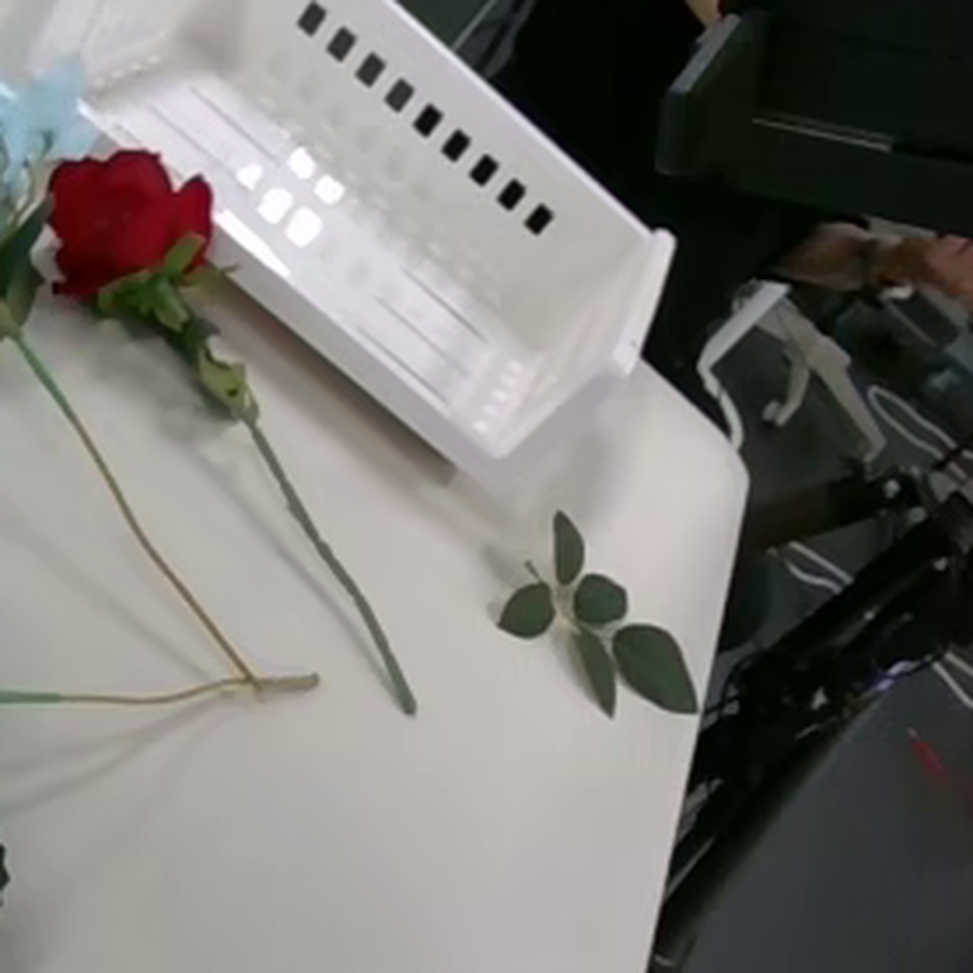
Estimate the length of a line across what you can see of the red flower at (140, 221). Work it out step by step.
Physical size ≈ 7.6 cm
Edge pixels: (54, 231), (210, 214)
Apparent size = √((210 - 54)² + (231 - 214)²) = 157 px
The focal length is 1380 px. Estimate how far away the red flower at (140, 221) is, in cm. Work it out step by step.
Depth = focal length × physical size / apparent size = 1380 × 7.6 / 157 = 66.8 cm
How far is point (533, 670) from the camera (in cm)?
73.5
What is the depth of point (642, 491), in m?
0.959
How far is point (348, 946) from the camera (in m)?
0.533
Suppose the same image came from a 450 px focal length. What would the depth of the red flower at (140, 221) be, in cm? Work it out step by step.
Depth = focal length × physical size / apparent size = 450 × 7.6 / 157 = 21.8 cm
